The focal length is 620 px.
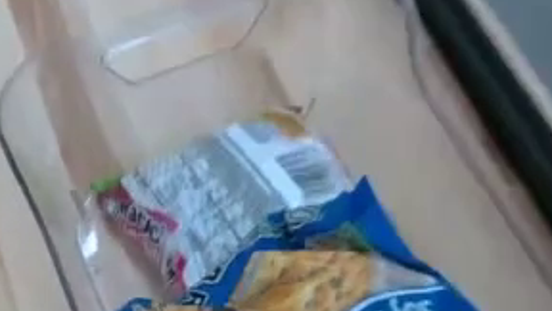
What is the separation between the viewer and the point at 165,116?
34.7cm

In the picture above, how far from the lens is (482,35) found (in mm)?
379

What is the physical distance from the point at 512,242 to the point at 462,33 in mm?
123

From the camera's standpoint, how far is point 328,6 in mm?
398

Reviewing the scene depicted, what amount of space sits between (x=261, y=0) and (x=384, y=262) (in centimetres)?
22.6

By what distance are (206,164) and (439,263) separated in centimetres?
13.3

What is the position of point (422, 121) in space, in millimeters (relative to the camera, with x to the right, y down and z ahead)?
(80, -18, 368)

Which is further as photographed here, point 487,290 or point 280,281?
point 487,290

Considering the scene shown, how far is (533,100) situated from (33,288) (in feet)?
0.919

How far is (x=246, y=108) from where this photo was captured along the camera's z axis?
0.357 m

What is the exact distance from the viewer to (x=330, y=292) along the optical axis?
19.0 cm

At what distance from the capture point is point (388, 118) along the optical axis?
0.366 meters

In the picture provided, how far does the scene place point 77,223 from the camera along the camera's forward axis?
310 millimetres

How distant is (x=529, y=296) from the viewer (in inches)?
12.91

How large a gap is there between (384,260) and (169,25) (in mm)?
221

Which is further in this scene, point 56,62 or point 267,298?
point 56,62

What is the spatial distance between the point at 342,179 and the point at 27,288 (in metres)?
0.160

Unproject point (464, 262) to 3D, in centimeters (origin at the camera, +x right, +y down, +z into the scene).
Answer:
(9.5, 5.5, 33.1)

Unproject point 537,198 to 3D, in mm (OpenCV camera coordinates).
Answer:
(137, 24, 353)

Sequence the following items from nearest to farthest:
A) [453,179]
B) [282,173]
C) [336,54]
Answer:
[282,173] → [453,179] → [336,54]

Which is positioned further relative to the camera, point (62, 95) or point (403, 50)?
point (403, 50)

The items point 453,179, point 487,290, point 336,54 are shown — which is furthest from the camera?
point 336,54

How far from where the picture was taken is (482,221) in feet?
1.129
